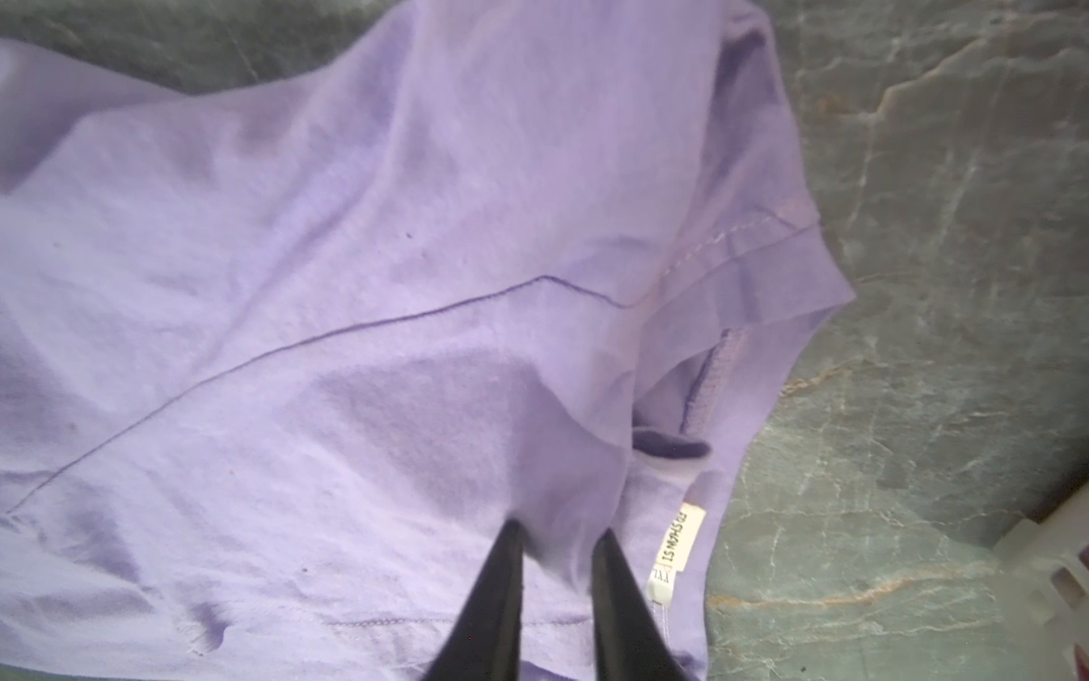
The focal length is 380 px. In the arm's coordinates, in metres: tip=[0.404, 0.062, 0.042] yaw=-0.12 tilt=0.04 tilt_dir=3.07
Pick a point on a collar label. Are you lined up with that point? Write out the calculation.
Collar label: pixel (678, 549)
Going straight down, the gripper lands at: (558, 450)
Gap right in the picture ≈ 0.044 m
Gap up in the picture ≈ -0.041 m
Picture right, in the arm's axes = (cos(yaw), sin(yaw)) = (cos(-0.12), sin(-0.12)) = (0.993, -0.120)
Picture up, in the arm's axes = (-sin(yaw), cos(yaw)) = (0.120, 0.993)
Move = gap right · picture right + gap up · picture up = 0.044 · (0.993, -0.120) + (-0.041) · (0.120, 0.993) = (0.039, -0.046) m
Goal = tip + move = (0.404, 0.062) + (0.039, -0.046) = (0.443, 0.016) m
Distance to move = √(0.039² + (-0.046)²) = 0.060 m
Lined up (within 0.02 m)? 0.060 ≥ 0.02, so no
